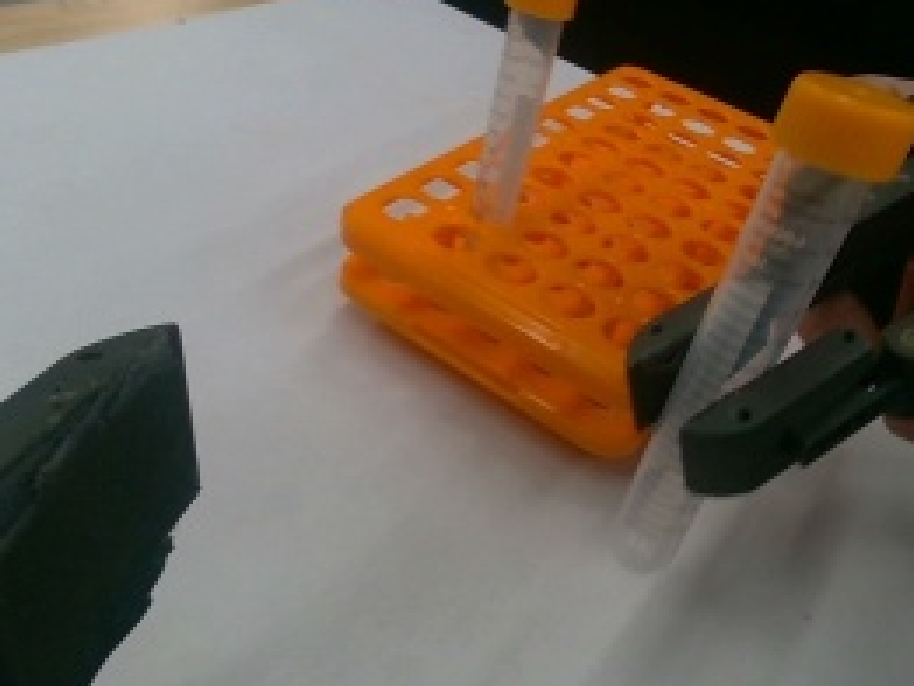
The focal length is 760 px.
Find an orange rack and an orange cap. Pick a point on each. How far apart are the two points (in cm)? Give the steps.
Orange rack: at (523, 299), depth ≈ 24.1 cm
Orange cap: at (849, 124), depth ≈ 11.8 cm
Difference in the image plane ≈ 4.9 cm
Depth difference = 24.1 - 11.8 = 12.3 cm
Total distance = sqrt(difference in the image plane^2 + depth difference^2) = sqrt(4.9^2 + 12.3^2) = 13.2 cm
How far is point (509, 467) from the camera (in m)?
0.253
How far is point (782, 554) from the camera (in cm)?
24.8
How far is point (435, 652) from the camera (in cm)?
20.1
